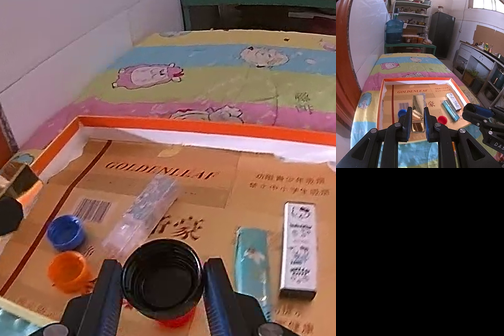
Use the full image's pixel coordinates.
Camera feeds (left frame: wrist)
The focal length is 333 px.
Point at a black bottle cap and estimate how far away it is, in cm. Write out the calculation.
Location: (163, 281)
Edge pixels: (160, 238), (164, 322)
Apparent size = sqrt((164 - 160)^2 + (322 - 238)^2) = 84 px
True size ≈ 3.0 cm
Distance from the camera = focal length * true size / apparent size = 333 * 3.0 / 84 = 11.9 cm
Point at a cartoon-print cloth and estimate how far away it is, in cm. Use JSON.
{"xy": [276, 76], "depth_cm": 47.2}
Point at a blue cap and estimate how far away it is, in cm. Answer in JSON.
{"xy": [66, 231], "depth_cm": 27.2}
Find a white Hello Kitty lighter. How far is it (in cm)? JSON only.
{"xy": [299, 250], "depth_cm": 21.7}
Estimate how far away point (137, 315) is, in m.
0.21
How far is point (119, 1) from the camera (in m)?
0.65
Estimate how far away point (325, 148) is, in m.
0.29
